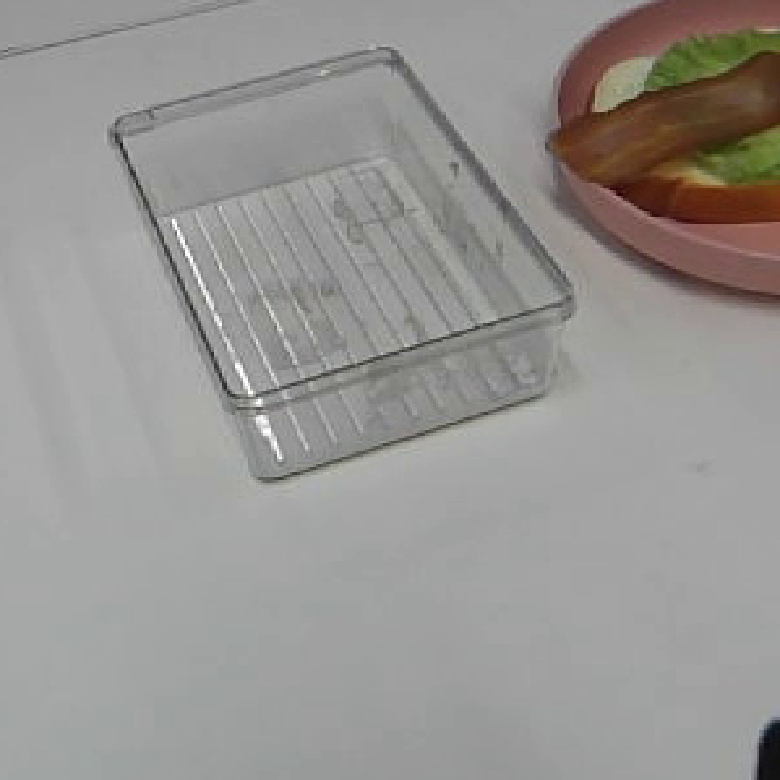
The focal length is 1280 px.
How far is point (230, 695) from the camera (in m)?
0.41
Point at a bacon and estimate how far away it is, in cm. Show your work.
Pixel: (663, 123)
Endpoints: (678, 86), (700, 148)
Size in the image = √((700 − 678)² + (148 − 86)²) = 66 px
Actual size ≈ 2.9 cm
Distance = focal length × actual size / size in the image = 1280 × 2.9 / 66 = 56.2 cm
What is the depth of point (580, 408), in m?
0.49
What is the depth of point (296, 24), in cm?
68.4
